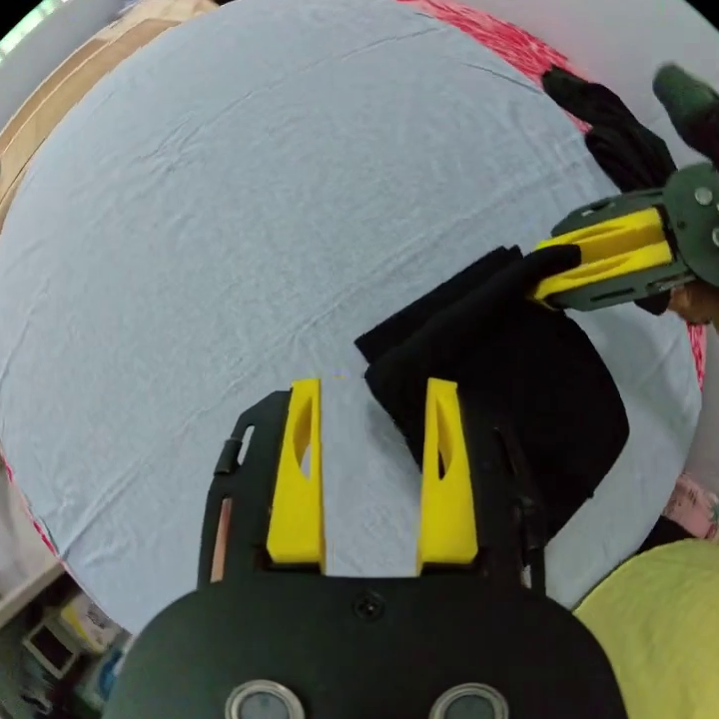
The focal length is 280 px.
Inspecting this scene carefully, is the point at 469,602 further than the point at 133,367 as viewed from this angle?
No

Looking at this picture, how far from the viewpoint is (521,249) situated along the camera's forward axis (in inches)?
10.40

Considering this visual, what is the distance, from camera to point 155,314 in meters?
0.239

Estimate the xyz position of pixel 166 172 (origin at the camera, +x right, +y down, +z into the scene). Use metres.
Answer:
(-0.225, -0.224, 0.242)

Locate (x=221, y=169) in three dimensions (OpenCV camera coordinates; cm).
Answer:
(-15.0, -20.9, 24.7)

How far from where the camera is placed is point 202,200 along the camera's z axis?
0.245 meters

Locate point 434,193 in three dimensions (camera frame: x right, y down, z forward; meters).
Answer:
(0.076, -0.175, 0.260)

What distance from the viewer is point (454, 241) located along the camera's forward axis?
260 mm

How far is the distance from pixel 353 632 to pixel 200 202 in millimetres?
344

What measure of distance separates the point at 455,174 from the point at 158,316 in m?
0.343

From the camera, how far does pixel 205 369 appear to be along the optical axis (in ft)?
0.791

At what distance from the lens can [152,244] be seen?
0.787ft

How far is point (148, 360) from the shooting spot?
0.237m

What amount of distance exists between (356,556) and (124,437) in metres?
0.281

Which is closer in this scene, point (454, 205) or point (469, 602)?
point (469, 602)

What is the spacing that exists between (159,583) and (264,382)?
0.311 metres

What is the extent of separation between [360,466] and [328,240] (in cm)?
21.5

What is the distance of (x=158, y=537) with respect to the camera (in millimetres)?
230

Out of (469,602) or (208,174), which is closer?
(469,602)

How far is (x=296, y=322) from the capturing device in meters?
0.249

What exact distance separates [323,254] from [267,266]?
5.3 cm
